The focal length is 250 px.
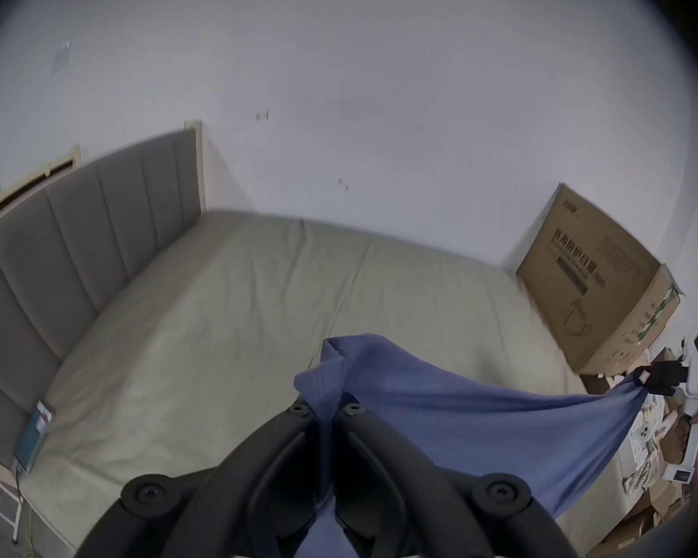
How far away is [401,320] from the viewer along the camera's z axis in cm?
61.8

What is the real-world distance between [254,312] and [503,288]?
3.020 ft

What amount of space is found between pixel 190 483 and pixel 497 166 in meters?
1.105

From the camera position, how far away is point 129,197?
0.459m

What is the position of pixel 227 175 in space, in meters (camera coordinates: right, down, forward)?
(-0.475, -0.426, 0.852)

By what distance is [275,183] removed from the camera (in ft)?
2.892

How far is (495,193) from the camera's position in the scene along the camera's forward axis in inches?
33.98

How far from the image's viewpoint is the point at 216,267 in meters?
0.632

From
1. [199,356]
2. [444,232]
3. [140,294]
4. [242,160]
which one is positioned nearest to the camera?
[199,356]

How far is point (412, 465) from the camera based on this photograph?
0.183ft

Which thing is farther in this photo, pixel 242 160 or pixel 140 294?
pixel 242 160

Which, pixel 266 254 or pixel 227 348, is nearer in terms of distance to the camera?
pixel 227 348

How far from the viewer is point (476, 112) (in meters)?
0.685

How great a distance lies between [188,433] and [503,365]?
0.738 meters

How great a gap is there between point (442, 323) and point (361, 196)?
0.553 metres

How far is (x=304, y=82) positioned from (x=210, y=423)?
3.206 ft

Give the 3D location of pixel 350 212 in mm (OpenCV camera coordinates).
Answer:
(8, -264, 952)

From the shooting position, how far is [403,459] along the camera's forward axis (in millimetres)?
59

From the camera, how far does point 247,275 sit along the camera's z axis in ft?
2.065

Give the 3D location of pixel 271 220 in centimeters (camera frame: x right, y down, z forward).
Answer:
(-29.8, -22.9, 90.5)

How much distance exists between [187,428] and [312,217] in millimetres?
843

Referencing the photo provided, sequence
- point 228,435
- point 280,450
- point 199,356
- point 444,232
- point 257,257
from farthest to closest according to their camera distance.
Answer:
point 444,232 → point 257,257 → point 199,356 → point 228,435 → point 280,450
